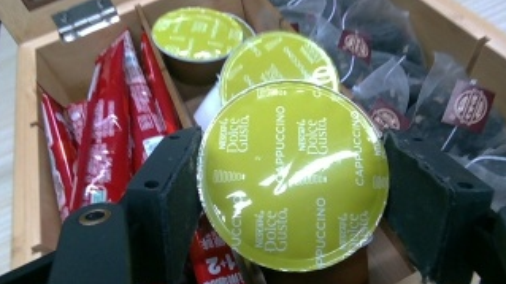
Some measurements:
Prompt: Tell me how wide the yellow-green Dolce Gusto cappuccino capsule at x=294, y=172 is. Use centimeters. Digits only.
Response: 4.8

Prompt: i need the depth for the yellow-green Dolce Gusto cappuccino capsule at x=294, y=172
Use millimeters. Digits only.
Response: 84

